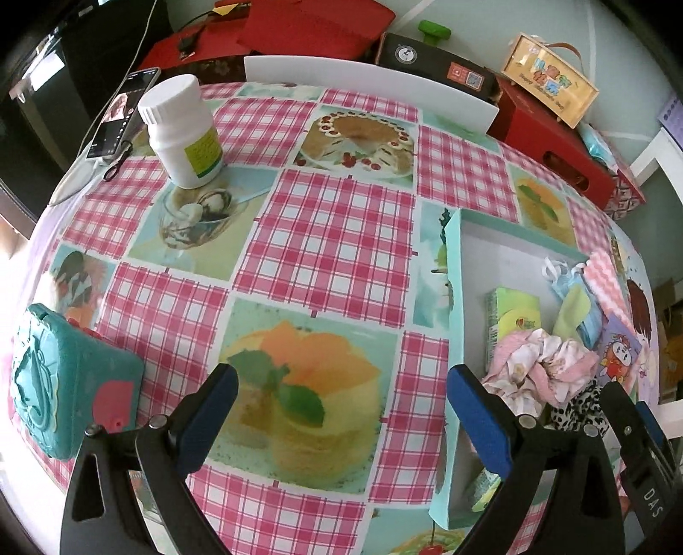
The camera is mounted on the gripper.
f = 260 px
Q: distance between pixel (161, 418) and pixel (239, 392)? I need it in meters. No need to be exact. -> 0.09 m
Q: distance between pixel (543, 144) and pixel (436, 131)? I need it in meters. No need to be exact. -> 0.27 m
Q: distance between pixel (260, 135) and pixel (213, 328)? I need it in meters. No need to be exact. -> 0.21 m
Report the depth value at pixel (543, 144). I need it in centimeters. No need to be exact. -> Roughly 31 cm from the viewpoint.
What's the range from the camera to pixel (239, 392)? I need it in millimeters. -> Roughly 155 mm from the viewpoint.
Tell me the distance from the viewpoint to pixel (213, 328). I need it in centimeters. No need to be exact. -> The depth is 17 cm.
